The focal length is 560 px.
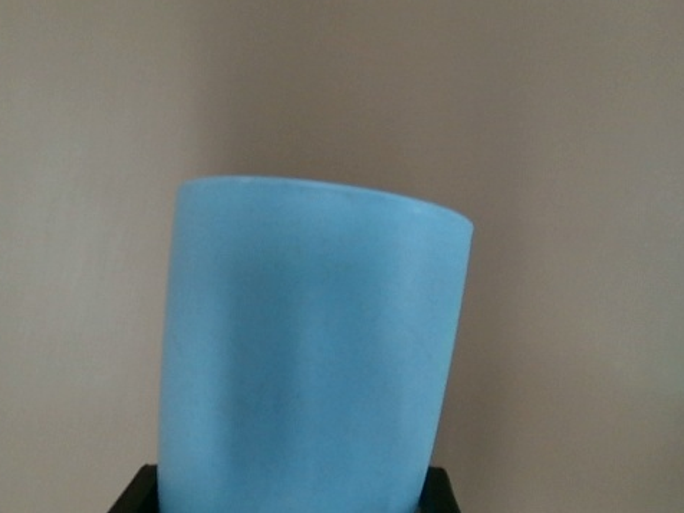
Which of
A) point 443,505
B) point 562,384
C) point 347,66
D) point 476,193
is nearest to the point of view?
point 443,505

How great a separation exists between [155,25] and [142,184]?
0.099 metres

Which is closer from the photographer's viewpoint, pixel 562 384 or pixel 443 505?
pixel 443 505

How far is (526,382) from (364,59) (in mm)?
273

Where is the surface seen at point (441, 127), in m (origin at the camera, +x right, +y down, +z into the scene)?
(0.071, -0.093, 0.406)

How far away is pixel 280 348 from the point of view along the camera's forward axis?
0.354 ft

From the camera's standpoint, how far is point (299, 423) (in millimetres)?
110

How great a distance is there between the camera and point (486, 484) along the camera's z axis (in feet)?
1.419

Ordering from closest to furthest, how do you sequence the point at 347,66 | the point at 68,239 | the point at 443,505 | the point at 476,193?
the point at 443,505 < the point at 68,239 < the point at 347,66 < the point at 476,193

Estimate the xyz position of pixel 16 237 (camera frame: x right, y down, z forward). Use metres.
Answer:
(-0.198, -0.011, 0.331)

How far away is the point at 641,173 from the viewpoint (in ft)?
1.501

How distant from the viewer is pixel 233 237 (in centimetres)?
10.8

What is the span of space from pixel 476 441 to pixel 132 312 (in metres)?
0.272

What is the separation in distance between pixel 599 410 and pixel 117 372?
0.378 m

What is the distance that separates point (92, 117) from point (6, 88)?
0.163 feet

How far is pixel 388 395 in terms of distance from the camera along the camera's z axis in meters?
0.115

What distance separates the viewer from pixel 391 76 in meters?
0.393

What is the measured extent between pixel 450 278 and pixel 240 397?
0.167 ft

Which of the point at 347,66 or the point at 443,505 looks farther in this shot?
the point at 347,66

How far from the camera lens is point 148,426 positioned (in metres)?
0.358

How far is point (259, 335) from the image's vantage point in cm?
10.8

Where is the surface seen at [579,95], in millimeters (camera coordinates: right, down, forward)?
(183, -124, 437)

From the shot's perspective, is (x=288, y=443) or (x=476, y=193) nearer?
(x=288, y=443)
